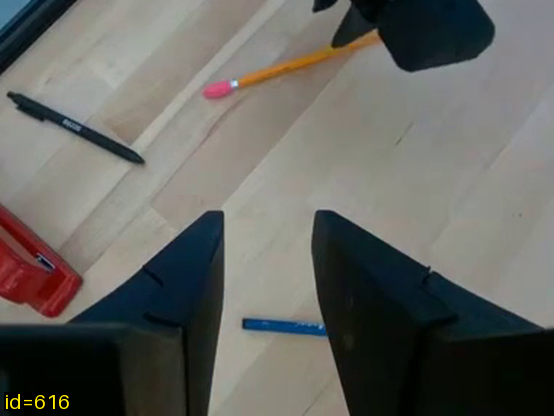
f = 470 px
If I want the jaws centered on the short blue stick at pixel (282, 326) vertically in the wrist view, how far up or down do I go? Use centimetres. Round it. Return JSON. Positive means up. {"up_cm": -18}
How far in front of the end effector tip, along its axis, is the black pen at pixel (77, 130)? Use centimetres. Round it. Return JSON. {"result_cm": 30}
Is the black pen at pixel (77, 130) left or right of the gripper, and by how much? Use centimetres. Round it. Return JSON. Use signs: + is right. {"right_cm": -14}
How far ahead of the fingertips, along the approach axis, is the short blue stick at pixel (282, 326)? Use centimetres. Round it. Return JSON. {"result_cm": 18}
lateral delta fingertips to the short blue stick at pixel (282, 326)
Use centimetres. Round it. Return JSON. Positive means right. {"right_cm": 3}
